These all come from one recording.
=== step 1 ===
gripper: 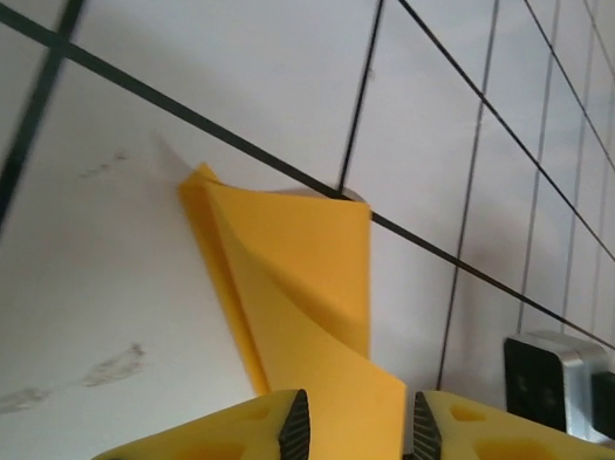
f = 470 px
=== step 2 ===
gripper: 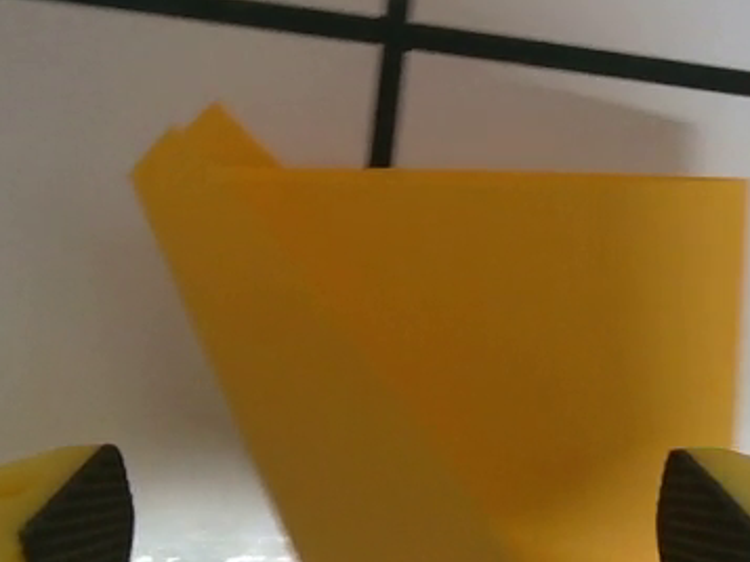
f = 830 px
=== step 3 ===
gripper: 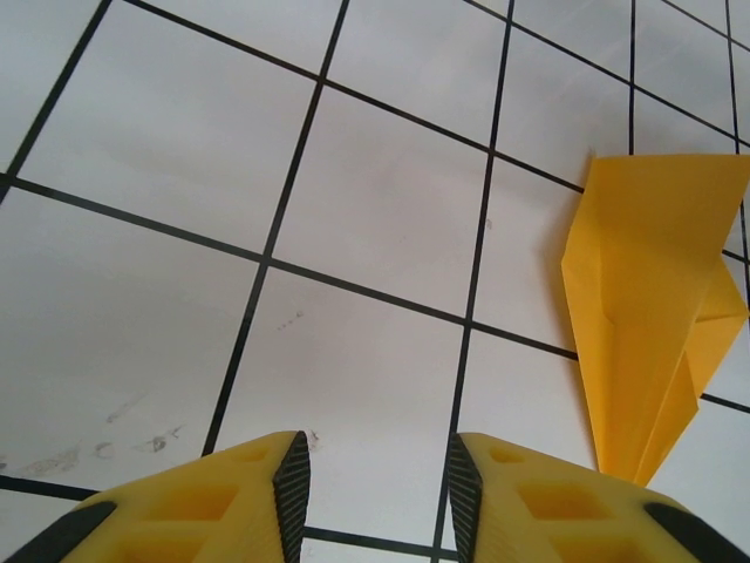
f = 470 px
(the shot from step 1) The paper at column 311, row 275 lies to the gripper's left.
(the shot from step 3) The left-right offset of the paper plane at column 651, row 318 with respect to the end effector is 139 millimetres to the right.
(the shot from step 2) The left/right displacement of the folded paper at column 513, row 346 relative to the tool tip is 17 millimetres to the right.
